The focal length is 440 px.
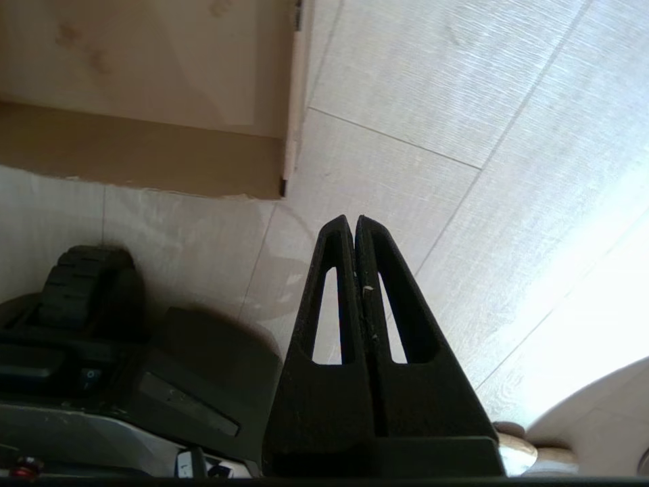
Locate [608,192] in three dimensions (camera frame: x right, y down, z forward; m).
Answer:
(0.311, -0.056, 0.486)

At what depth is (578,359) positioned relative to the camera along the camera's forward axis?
64.8 centimetres

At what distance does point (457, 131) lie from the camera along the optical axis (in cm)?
45.6

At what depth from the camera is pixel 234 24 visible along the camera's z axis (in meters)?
0.399

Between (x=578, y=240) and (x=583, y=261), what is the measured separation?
0.115 feet

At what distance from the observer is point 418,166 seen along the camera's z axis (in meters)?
0.481

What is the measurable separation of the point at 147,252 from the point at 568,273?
53.8 cm

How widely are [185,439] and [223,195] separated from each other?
0.223 m

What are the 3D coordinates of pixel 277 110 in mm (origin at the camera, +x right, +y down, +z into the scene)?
(-47, -133, 444)

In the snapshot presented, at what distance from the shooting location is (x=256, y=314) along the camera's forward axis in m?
0.629

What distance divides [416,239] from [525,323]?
21.6 centimetres

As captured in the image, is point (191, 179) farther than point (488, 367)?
No

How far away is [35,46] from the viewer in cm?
41.6

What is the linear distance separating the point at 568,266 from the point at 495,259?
0.091m

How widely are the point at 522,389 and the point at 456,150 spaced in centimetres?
43.5

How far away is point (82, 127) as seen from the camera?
431 millimetres

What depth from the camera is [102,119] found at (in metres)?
0.447

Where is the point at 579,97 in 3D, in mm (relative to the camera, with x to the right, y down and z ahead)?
(246, -141, 428)

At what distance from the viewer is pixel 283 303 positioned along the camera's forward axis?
2.015 ft

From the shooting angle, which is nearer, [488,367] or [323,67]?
[323,67]
